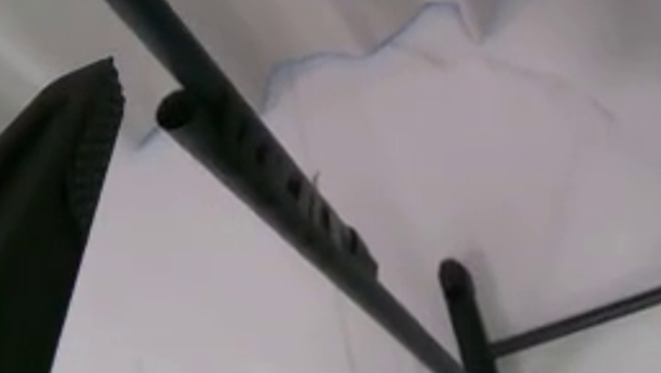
What distance separates the point at <3, 99> from the camera?
Answer: The camera is 1.31 m from the point at <3, 99>.
What's the depth to the point at <327, 186>?
Answer: 1.29 m from the camera.
What's the straight distance from the point at <327, 186> over to the point at <3, 99>?
Answer: About 0.52 m, straight-line.
How far is the point at <610, 11> from the point at <356, 127>?
Answer: About 0.44 m, straight-line.
I want to know how far the point at <356, 127> is from the camera.
Answer: About 1.32 m.
